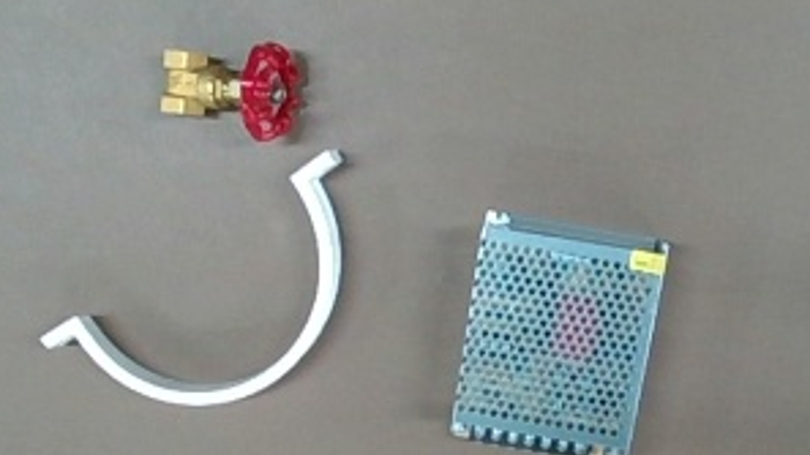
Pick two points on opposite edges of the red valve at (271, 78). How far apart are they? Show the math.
Real size ≈ 5.0 cm
Opposite edges: (271, 42), (271, 140)
Size in pixels = 140 − 42 = 98 px
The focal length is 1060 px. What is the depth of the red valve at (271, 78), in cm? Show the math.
Distance from the camera = focal length × real size ÷ size in pixels = 1060 × 5.0 ÷ 98 = 54.1 cm
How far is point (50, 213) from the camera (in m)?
0.607
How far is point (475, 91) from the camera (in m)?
0.583
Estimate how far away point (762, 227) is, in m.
0.589
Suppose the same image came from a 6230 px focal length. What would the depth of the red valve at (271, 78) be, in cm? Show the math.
Distance from the camera = focal length × real size ÷ size in pixels = 6230 × 5.0 ÷ 98 = 317.9 cm
